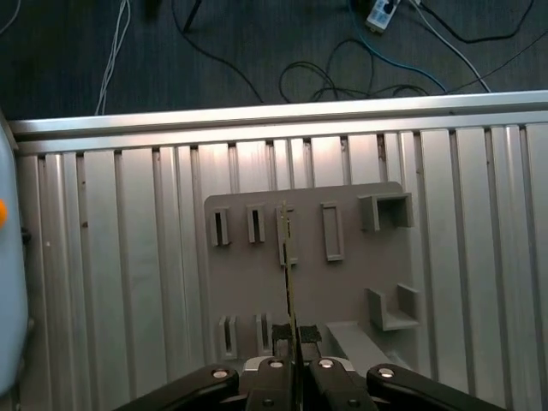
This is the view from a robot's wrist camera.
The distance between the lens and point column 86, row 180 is 35.3 centimetres.
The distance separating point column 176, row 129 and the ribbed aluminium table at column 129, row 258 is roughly 14.3 centimetres.
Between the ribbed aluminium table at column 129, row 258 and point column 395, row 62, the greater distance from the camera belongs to point column 395, row 62.
